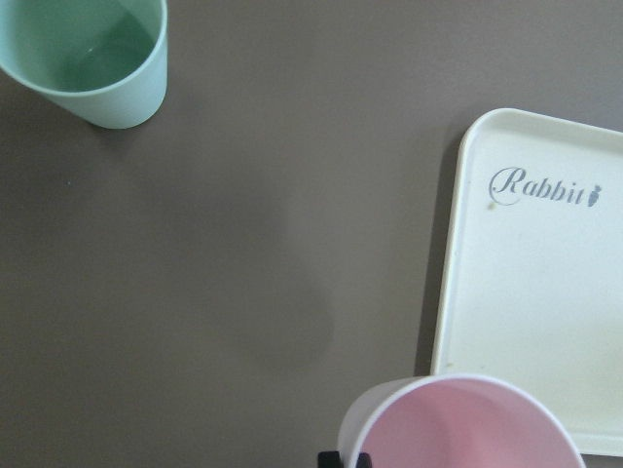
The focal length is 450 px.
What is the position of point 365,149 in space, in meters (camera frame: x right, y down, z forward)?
(0.035, -0.057, 0.299)

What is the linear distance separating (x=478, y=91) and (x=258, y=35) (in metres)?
0.155

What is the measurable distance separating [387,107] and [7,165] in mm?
235

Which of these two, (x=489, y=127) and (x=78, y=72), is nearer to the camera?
(x=78, y=72)

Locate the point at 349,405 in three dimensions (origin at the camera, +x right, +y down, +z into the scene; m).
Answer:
(0.024, 0.107, 0.287)

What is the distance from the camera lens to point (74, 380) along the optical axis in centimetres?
26.0

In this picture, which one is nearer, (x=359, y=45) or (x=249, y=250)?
(x=249, y=250)

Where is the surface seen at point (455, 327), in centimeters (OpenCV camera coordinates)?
(9.5, 6.0, 30.2)

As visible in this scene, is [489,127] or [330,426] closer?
[330,426]

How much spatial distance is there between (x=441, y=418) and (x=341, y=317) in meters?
0.090

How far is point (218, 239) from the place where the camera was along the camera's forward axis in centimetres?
27.9

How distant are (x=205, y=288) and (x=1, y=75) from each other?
0.172 metres

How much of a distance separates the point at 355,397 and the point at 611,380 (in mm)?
188

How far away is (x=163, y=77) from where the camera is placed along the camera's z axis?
9.55 inches

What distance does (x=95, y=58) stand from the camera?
0.887 ft

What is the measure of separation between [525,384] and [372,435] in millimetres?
144

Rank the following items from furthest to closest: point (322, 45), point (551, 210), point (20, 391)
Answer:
point (551, 210), point (322, 45), point (20, 391)

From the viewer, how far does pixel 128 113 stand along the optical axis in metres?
0.239

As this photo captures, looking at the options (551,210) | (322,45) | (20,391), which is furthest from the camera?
(551,210)

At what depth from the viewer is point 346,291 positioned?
291mm

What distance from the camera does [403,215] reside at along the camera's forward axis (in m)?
0.301

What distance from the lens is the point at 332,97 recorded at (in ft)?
0.974

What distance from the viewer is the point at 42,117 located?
0.265m
